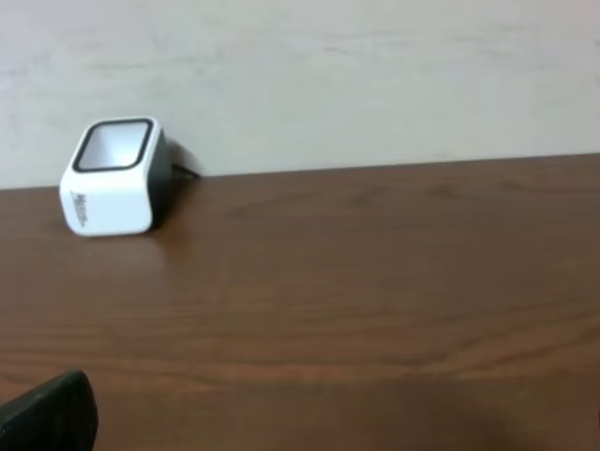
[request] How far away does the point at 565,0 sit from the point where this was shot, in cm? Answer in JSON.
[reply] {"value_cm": 48.8}
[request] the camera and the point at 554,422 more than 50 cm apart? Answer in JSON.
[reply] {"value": false}
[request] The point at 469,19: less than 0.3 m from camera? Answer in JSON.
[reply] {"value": false}
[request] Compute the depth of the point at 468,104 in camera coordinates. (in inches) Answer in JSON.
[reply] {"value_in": 21.6}
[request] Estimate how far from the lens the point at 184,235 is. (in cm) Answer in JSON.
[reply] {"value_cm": 49.9}
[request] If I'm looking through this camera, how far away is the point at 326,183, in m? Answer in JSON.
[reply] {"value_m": 0.566}
